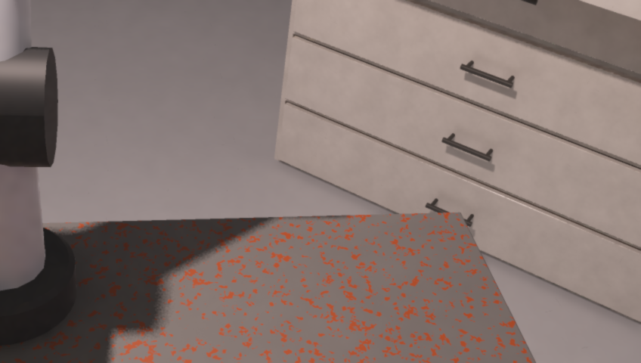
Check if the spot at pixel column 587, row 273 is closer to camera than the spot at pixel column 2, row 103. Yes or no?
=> No.
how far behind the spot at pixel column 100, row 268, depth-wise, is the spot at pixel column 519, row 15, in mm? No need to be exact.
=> 894 mm.
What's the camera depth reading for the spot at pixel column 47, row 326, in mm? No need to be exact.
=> 584 mm.
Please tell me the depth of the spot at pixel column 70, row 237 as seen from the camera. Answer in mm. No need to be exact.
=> 671 mm.
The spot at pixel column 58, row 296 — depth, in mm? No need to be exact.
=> 580 mm.
